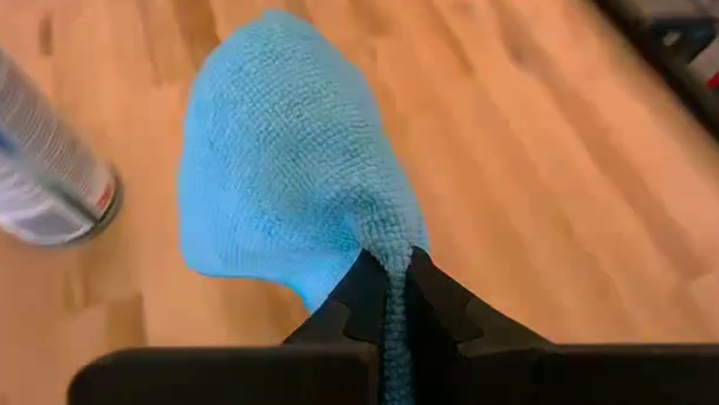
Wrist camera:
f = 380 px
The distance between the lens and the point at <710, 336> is 272 millimetres.
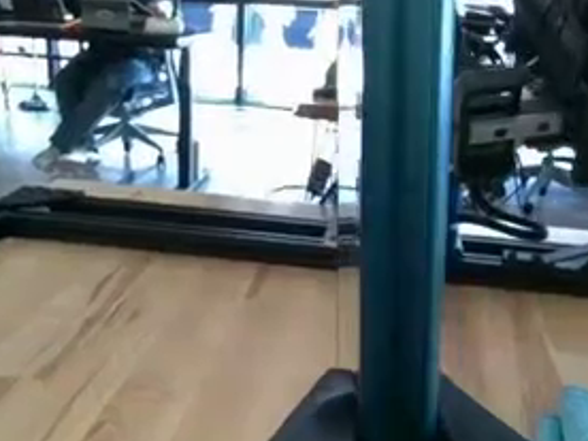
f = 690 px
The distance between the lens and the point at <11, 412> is 383 millimetres.
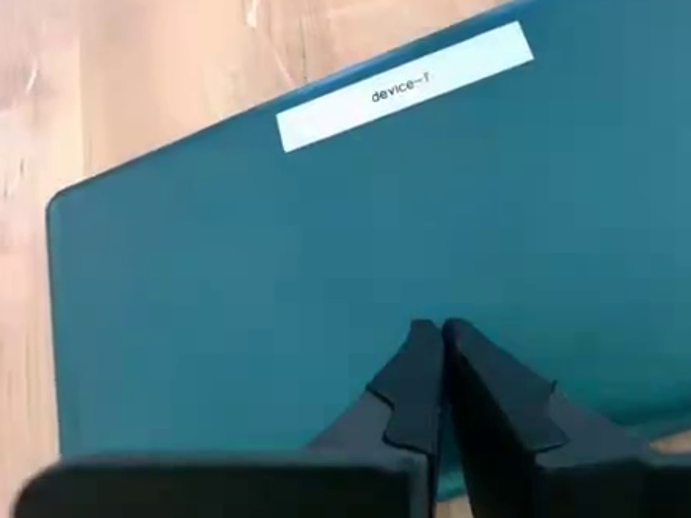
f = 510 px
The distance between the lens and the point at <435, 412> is 67 millimetres.
